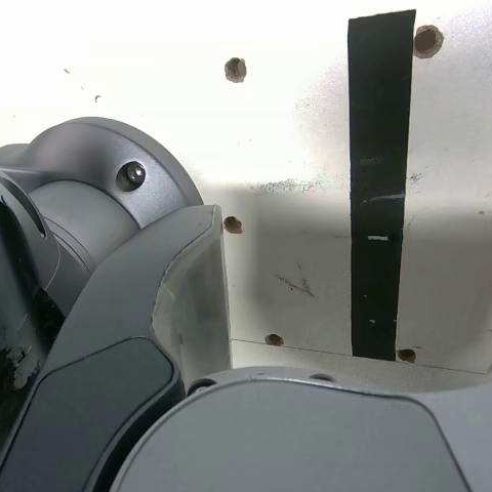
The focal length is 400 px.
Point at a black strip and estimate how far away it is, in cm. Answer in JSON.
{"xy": [380, 40], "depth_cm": 13.0}
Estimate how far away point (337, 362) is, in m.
0.21
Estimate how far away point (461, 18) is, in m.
0.12
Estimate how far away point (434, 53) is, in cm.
12.7
